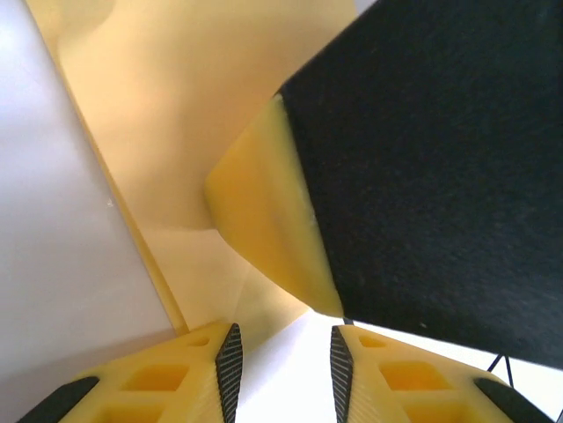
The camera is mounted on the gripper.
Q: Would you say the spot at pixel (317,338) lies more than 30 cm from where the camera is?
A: No
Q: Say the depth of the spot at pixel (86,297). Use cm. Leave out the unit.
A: 7.5
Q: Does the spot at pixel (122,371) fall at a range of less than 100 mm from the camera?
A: Yes
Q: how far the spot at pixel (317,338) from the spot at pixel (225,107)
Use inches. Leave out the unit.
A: 3.0
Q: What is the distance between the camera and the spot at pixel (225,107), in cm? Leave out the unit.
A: 9.2
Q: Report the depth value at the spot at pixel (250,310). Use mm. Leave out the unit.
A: 98
